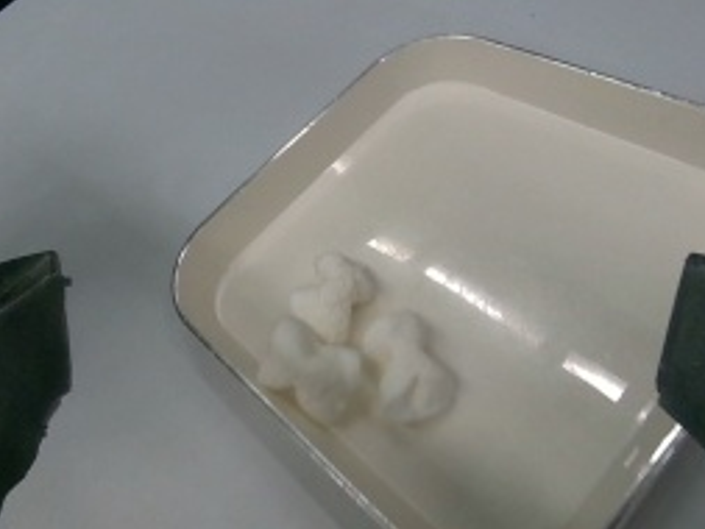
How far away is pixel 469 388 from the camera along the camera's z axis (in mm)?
174

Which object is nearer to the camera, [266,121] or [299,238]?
[299,238]

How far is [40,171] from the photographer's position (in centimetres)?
28.7

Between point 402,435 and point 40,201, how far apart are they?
0.674 ft

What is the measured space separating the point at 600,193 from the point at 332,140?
0.313 feet

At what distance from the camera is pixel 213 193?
0.246 m

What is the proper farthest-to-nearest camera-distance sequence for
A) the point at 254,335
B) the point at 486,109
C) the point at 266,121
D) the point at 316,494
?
the point at 266,121, the point at 486,109, the point at 254,335, the point at 316,494

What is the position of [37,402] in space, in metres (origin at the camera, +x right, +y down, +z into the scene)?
(-0.041, 0.018, 0.076)

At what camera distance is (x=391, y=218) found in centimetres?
21.3

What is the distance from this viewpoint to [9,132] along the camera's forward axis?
314 mm

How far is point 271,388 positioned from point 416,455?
4.4 cm

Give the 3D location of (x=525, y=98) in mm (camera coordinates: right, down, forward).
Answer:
(62, -61, 224)

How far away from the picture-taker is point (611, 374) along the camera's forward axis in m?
0.167

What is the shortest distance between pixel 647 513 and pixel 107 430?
0.158m

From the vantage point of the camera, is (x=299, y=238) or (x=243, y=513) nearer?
(x=243, y=513)

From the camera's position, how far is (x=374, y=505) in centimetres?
15.1

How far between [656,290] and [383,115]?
0.118 metres

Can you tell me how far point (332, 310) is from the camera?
0.601ft

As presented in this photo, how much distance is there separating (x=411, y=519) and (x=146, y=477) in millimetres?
84

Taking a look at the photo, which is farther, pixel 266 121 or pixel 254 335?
pixel 266 121

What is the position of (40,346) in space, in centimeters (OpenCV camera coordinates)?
(-4.1, 1.1, 7.6)

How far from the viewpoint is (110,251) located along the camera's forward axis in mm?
243

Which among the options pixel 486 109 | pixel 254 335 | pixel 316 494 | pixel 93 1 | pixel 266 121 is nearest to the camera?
pixel 316 494
